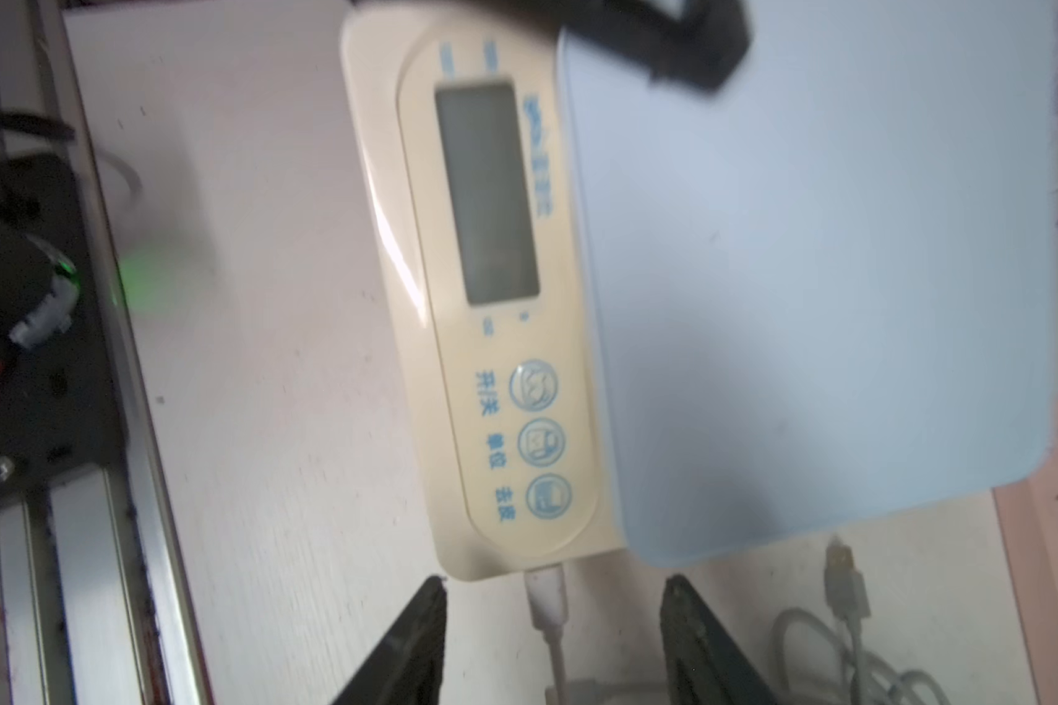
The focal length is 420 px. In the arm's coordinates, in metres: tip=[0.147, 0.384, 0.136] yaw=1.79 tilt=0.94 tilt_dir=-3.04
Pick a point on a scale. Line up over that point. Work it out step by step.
Scale: at (721, 302)
Going straight down, the gripper lands at: (513, 590)
Gap right in the picture: about 0.037 m
Gap up in the picture: about 0.060 m
Picture right, in the arm's axes = (cos(yaw), sin(yaw)) = (cos(1.79), sin(1.79)) = (-0.217, 0.976)
Picture up, in the arm's axes = (-sin(yaw), cos(yaw)) = (-0.976, -0.217)
Move = gap right * picture right + gap up * picture up = 0.037 * (-0.217, 0.976) + 0.060 * (-0.976, -0.217) = (-0.067, 0.023) m
Target = tip + move = (0.147, 0.384) + (-0.067, 0.023) = (0.080, 0.407) m
Length of the move = sqrt((-0.067)^2 + 0.023^2) = 0.071 m
Lined up to begin with (within 0.02 m)? 0.071 >= 0.02, so no
